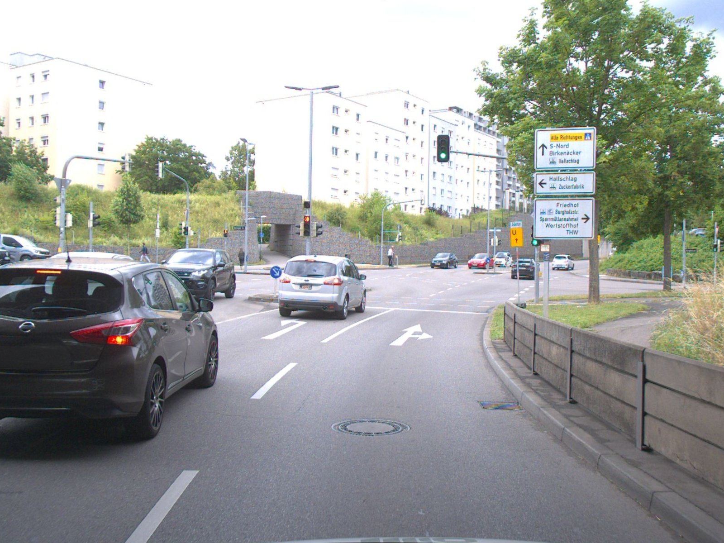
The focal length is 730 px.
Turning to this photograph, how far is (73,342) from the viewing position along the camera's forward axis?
18.8ft

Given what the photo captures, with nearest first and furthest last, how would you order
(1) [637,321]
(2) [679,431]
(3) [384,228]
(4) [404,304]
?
1. (2) [679,431]
2. (1) [637,321]
3. (4) [404,304]
4. (3) [384,228]

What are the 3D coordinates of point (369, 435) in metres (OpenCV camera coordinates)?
(0.08, 1.49, 7.00)

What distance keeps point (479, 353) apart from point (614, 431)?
6819 mm

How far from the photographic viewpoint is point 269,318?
62.6 feet

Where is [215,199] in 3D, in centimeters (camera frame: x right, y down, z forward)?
(-1419, -661, 7092)

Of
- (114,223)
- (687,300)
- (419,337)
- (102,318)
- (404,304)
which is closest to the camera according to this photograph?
(102,318)

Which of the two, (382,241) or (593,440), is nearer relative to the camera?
(593,440)

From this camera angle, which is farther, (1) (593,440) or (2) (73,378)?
(1) (593,440)

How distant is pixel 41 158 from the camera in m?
78.7

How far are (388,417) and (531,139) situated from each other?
601 inches

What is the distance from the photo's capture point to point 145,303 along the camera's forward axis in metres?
6.60

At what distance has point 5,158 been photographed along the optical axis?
74.4m

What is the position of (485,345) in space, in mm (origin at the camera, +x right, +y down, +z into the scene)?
(2446, 1409, 14451)

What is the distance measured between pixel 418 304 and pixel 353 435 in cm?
2011

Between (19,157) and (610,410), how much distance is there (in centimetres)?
8282

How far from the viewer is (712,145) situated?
34011 mm

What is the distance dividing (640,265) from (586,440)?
5608cm

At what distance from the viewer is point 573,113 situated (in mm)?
22426

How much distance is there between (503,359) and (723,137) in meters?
28.5

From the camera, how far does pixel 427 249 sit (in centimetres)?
7877

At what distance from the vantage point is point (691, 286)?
40.2 feet

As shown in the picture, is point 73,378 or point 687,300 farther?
point 687,300
